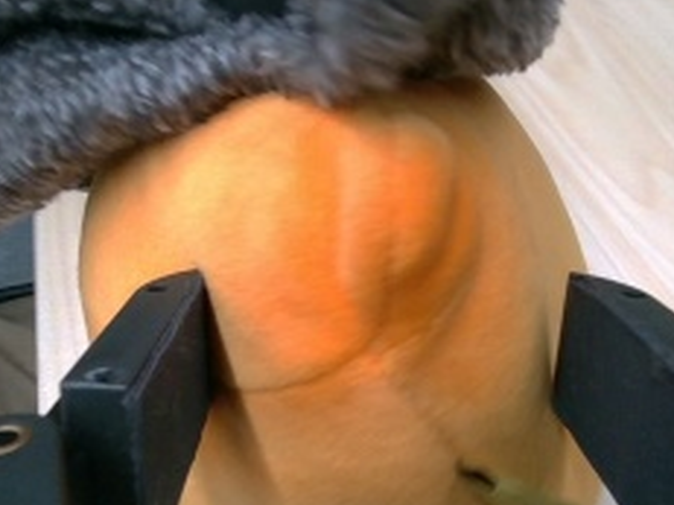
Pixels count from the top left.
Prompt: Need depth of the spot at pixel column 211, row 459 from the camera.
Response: 9.7 cm

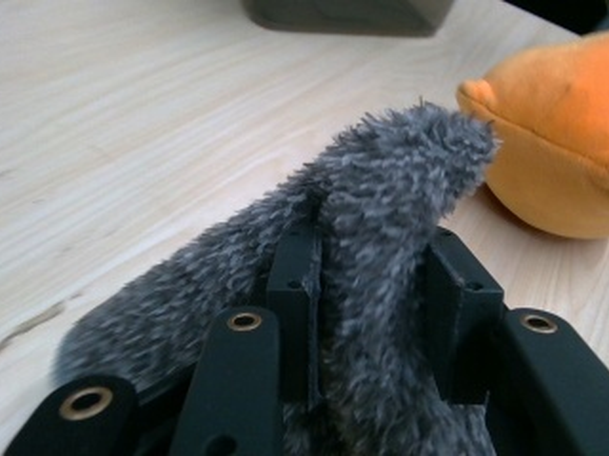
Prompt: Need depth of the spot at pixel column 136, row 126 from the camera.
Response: 25.0 cm

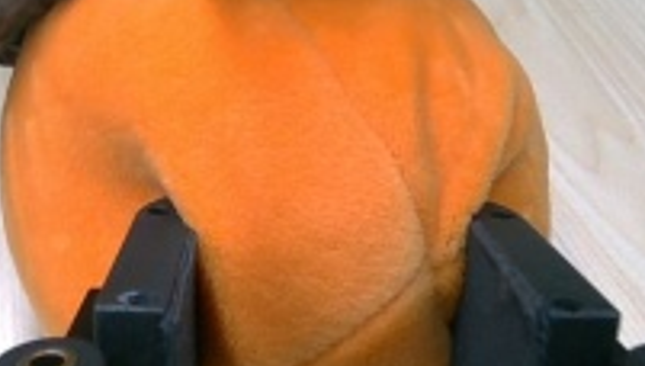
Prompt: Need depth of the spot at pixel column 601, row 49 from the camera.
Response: 30.0 cm

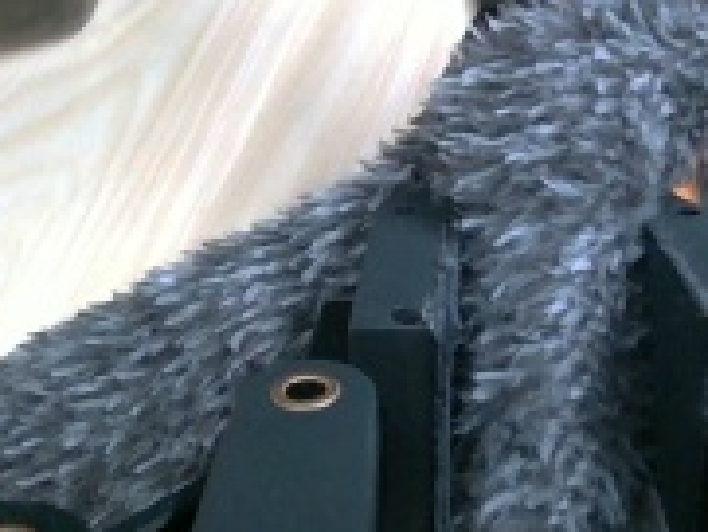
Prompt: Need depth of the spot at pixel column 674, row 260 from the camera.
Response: 8.5 cm

